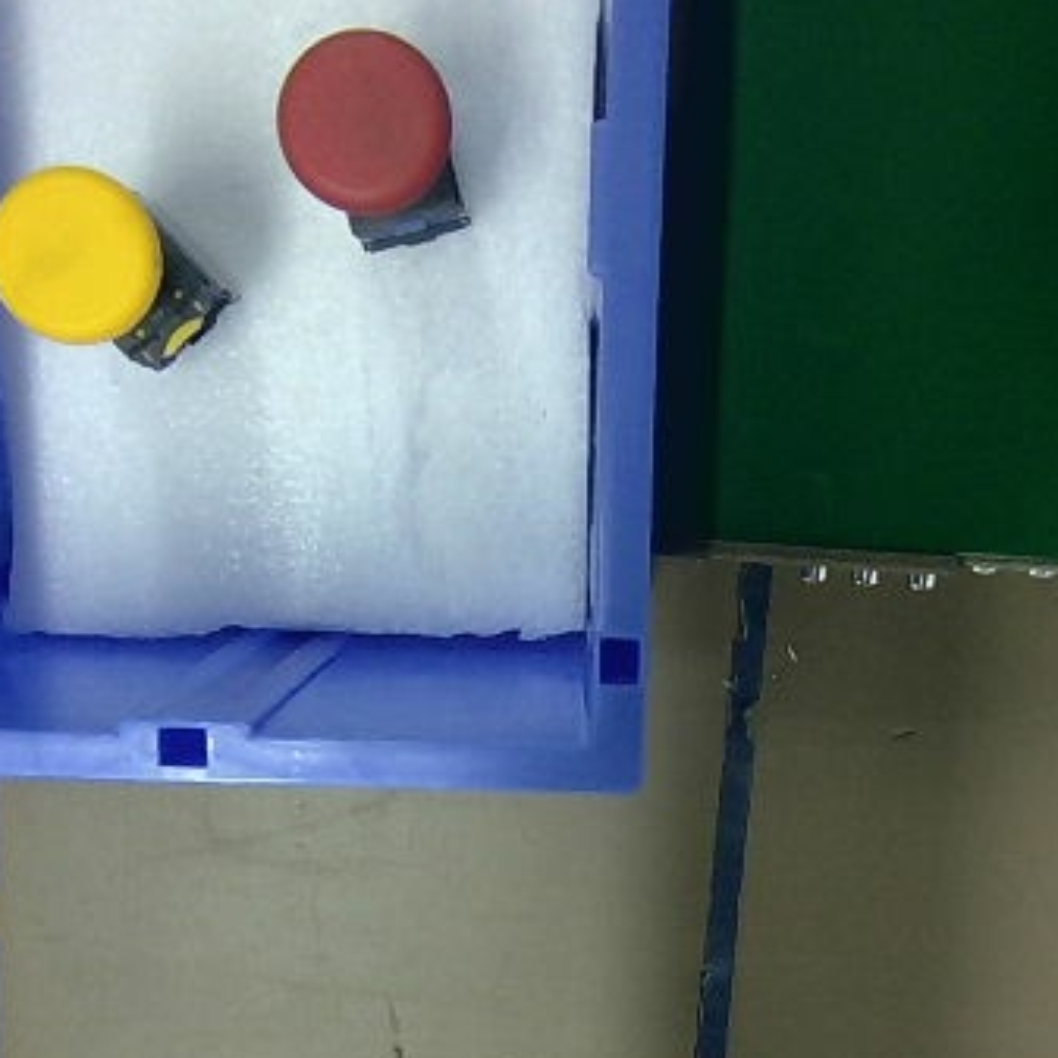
[request] To make the centring error on the yellow button at (73, 252) worse, should the camera be rotated left or right?
[1] left
[2] right
[reply] 2
[request] Was the camera aimed too far right to have the yellow button at (73, 252) centred?
[1] yes
[2] no
[reply] 1
